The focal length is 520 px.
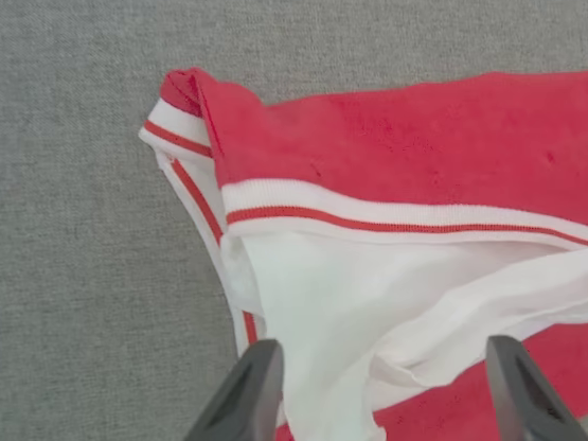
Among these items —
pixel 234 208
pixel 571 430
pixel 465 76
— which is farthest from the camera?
pixel 465 76

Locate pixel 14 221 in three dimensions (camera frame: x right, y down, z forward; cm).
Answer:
(-9.6, 0.1, 20.3)

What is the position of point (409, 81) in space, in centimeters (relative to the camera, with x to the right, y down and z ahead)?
(5.1, -6.2, 23.0)

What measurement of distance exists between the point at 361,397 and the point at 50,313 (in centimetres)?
11.5

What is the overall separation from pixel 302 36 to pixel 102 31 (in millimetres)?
77

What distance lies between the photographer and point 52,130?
21.0 cm

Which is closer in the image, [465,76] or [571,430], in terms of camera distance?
[571,430]

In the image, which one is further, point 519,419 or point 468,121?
point 468,121

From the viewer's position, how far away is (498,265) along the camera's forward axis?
176 millimetres

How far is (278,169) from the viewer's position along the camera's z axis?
0.579 ft

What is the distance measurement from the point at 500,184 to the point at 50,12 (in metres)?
0.186

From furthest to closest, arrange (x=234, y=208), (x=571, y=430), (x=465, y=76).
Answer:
(x=465, y=76) → (x=234, y=208) → (x=571, y=430)

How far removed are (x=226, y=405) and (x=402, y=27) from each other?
0.651 feet

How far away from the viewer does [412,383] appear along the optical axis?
0.161m

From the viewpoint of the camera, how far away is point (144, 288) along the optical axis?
20.3 centimetres

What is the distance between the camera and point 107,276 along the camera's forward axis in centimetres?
20.2

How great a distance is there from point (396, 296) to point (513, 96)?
0.367ft

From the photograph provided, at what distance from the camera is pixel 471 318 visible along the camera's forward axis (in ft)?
0.537

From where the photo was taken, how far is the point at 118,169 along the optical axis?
0.688ft

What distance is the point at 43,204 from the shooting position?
20.5cm

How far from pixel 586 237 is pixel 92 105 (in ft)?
0.624

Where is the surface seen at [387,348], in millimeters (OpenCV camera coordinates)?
(29, 40, 160)
